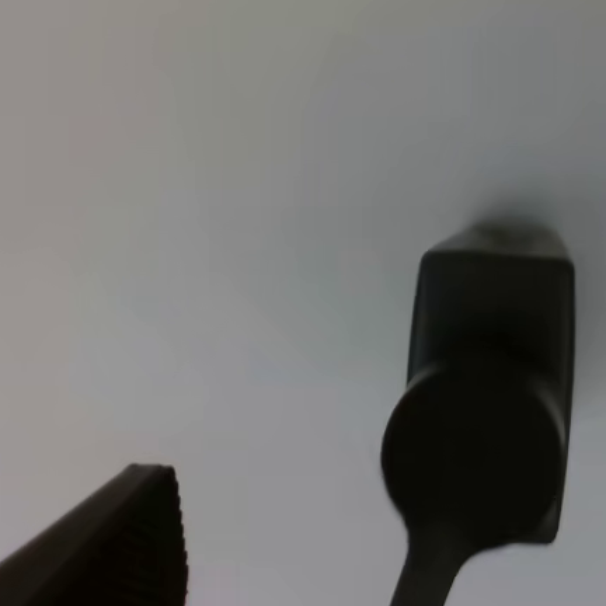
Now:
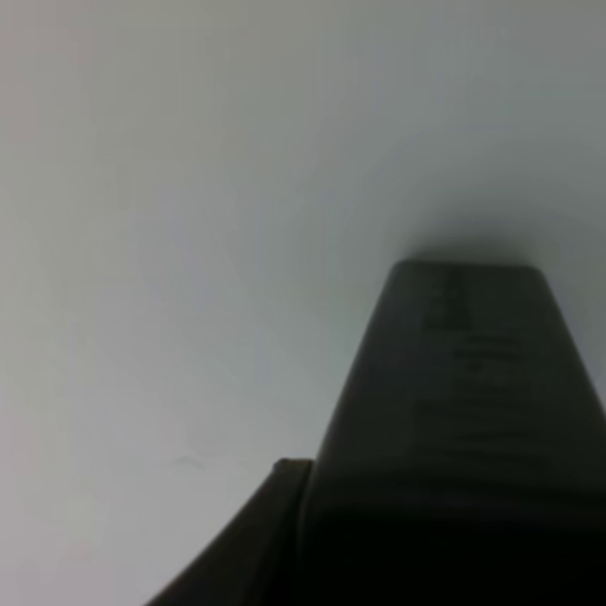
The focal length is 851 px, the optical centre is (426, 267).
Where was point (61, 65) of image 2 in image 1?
[307, 94]
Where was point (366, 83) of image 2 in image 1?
[488, 107]
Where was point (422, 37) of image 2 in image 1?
[523, 80]
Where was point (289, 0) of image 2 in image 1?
[445, 58]
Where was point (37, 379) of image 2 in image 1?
[273, 287]
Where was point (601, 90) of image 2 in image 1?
out of view
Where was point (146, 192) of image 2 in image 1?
[351, 171]
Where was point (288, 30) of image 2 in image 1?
[443, 75]
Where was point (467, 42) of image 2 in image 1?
[550, 83]
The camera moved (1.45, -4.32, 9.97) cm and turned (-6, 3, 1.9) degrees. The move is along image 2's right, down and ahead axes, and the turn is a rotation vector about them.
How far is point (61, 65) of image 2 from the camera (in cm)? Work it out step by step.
In image 1: (307, 94)
Lens distortion: small
Corrected for the turn = (307, 94) rotated by (6, -3, -1.9) degrees = (250, 2)
Parallax in x = 250 − 61 = 189 px
Pixels from centre = 250 − 426 = -176 px
Depth = (focal length × move right − pixels from centre × move ahead) ÷ parallax = (851 × 1.45 − (-176) × 9.97) ÷ 189 = (1233.95 − (-1754.72)) ÷ 189 = 2988.67 ÷ 189 = 15.8 cm
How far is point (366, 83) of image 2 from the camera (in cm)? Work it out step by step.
In image 1: (488, 107)
Lens distortion: small
Corrected for the turn = (488, 107) rotated by (6, -3, -1.9) degrees = (437, 12)
Parallax in x = 437 − 366 = 71 px
Pixels from centre = 437 − 426 = 11 px
Depth = (focal length × move right − pixels from centre × move ahead) ÷ parallax = (851 × 1.45 − 11 × 9.97) ÷ 71 = (1233.95 − 109.67) ÷ 71 = 1124.28 ÷ 71 = 15.8 cm
